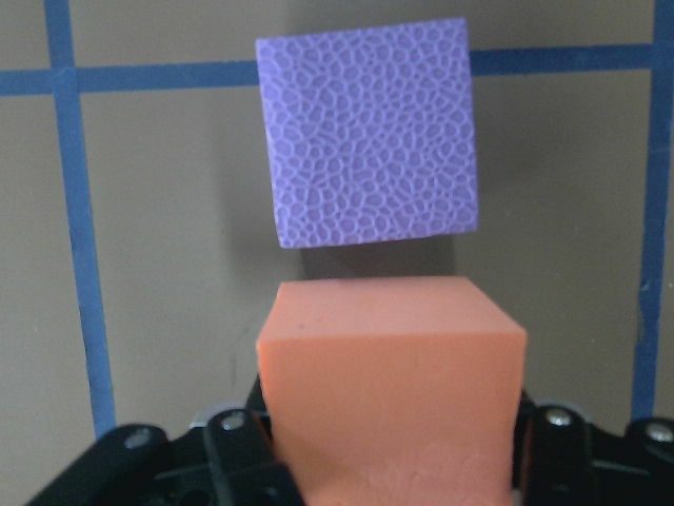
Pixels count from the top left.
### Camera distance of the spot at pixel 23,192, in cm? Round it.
It's about 20 cm away.

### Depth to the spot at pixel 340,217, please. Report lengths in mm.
Around 141 mm.

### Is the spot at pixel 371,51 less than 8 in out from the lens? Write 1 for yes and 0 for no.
1

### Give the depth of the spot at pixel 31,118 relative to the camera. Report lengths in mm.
Approximately 197 mm.

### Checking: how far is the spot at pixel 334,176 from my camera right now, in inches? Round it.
The depth is 5 in.

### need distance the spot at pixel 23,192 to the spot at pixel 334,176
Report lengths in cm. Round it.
Just about 14 cm.

